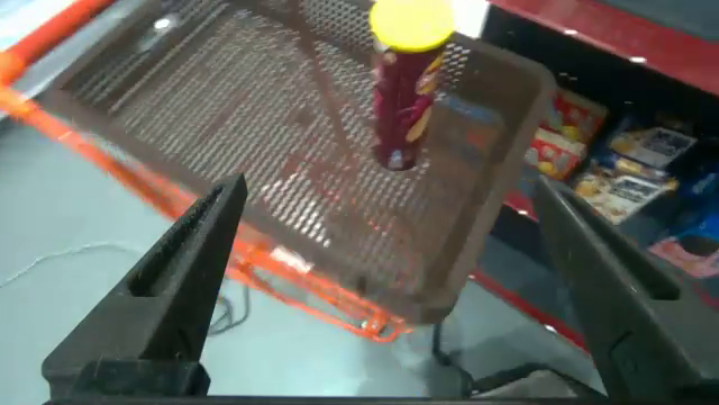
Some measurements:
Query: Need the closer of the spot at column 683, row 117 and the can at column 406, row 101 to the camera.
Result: The can at column 406, row 101 is nearer the lens.
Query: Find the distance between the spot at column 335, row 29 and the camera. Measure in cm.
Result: It's roughly 58.4cm from the lens.
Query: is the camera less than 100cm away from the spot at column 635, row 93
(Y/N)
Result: Y
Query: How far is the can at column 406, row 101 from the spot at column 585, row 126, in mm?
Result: My estimate is 606mm.
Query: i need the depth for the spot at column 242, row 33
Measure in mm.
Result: I'd say 595mm.
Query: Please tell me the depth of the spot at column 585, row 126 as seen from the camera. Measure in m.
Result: The camera is 0.810m from the spot at column 585, row 126.
